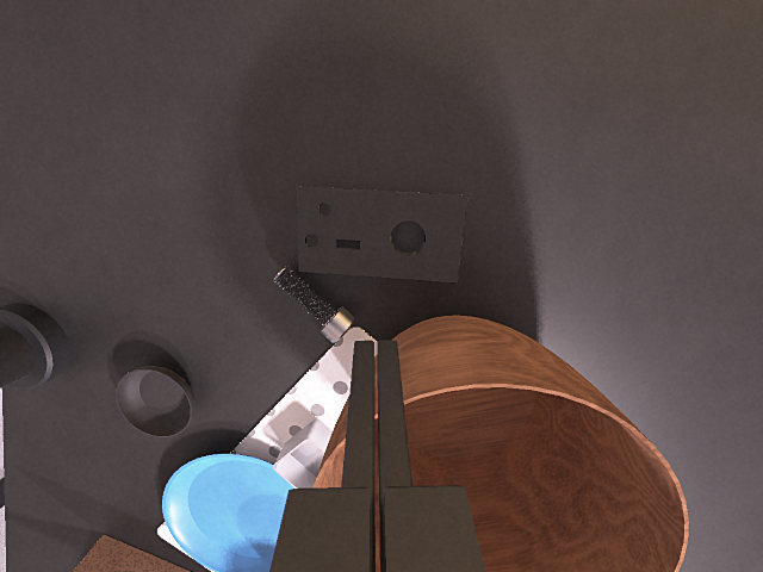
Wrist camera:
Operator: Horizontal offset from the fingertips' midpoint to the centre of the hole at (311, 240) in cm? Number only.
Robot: 7.5
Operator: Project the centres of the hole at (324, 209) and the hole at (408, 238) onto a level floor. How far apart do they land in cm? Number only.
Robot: 7.4
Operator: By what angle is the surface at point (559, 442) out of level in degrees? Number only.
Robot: 76
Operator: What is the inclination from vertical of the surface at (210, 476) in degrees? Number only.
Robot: 90
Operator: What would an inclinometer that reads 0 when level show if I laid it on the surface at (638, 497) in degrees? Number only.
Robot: 88
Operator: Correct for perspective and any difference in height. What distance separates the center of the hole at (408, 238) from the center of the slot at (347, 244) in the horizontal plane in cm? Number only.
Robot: 5.2
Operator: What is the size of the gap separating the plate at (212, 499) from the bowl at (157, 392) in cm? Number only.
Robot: 3.6
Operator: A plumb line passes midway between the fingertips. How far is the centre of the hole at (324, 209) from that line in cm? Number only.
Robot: 7.7
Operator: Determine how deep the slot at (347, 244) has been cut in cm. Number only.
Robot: 0.7
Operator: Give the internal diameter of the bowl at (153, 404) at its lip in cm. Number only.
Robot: 7.8
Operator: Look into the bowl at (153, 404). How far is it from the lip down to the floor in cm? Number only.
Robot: 1.7
